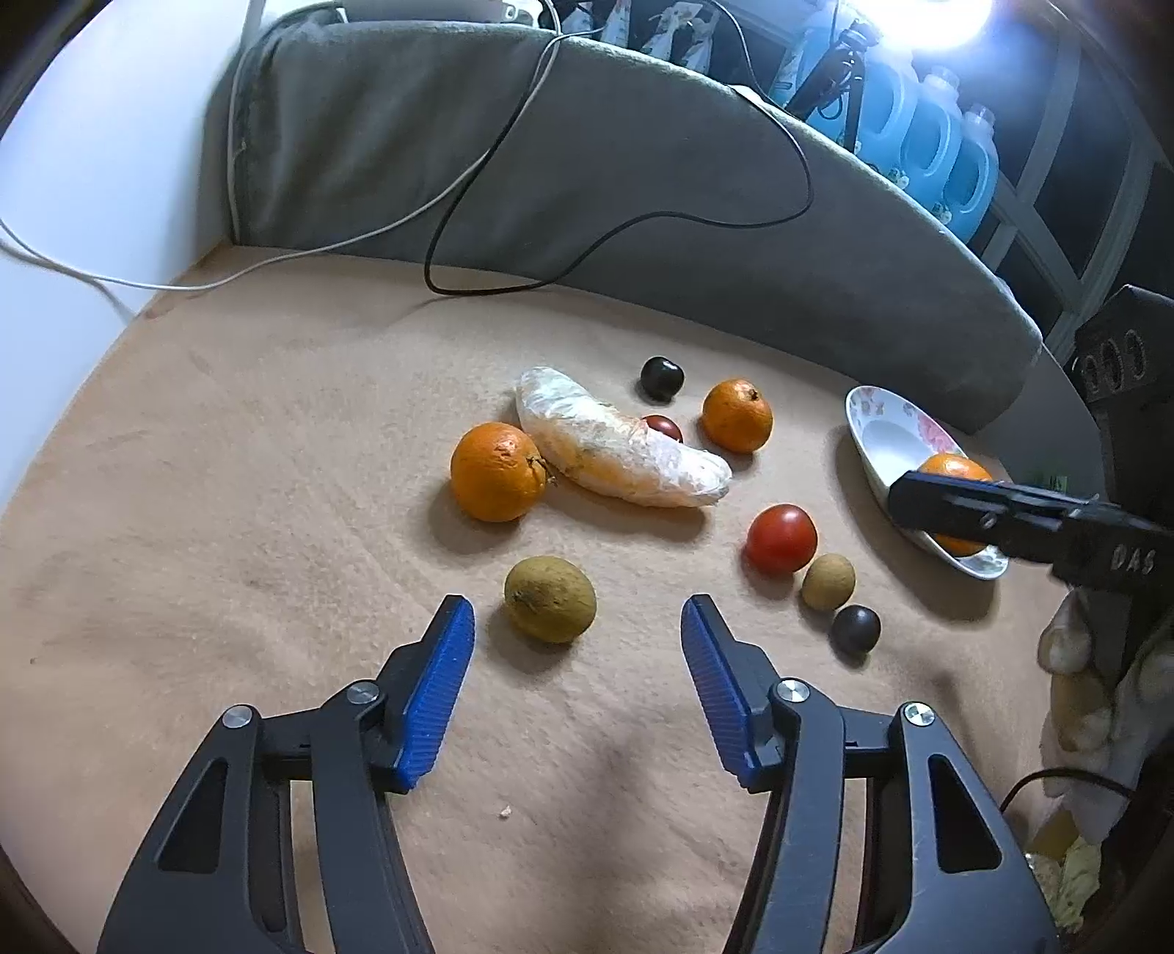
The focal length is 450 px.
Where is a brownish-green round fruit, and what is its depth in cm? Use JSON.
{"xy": [548, 591], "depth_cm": 13.3}
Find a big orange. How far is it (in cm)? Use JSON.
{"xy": [495, 468], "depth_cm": 15.5}
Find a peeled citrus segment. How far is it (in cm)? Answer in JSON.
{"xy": [609, 452], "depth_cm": 18.0}
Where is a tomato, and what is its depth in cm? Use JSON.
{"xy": [780, 541], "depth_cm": 17.9}
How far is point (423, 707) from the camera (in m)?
0.077
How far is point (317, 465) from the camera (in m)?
0.160
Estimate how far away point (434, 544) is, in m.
0.156
